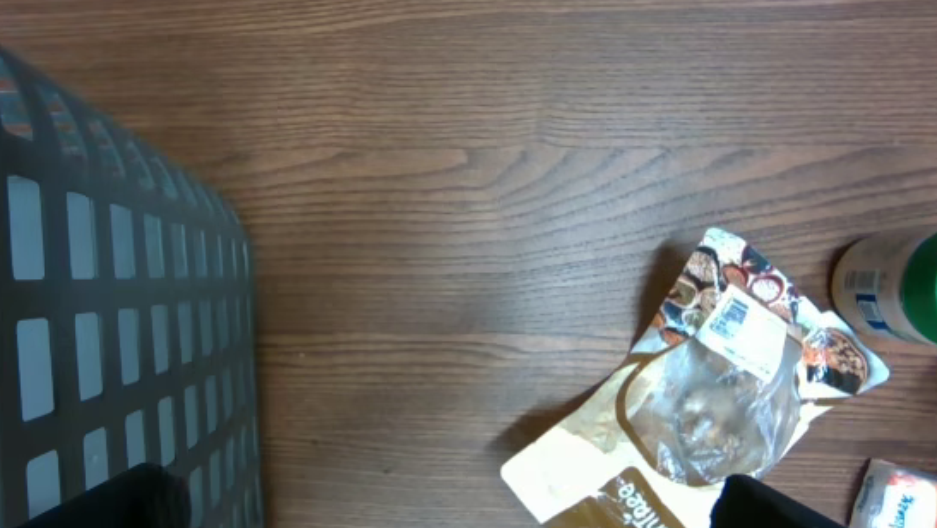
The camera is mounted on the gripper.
Q: Suppose this photo were printed on window glass so it reads correctly from indoors. Seen from indoors, is the white label at pixel [740, 333] to the right or left of the bottle at pixel [912, 273]?
A: left
Q: Within the frame, could more equal-width items be lined up side by side to the right of the bottle at pixel [912, 273] than to its left?
A: no
Q: Which gripper side, left or right, should face away from the white label at pixel [740, 333] for a sideways push, as the camera sees it?
A: left
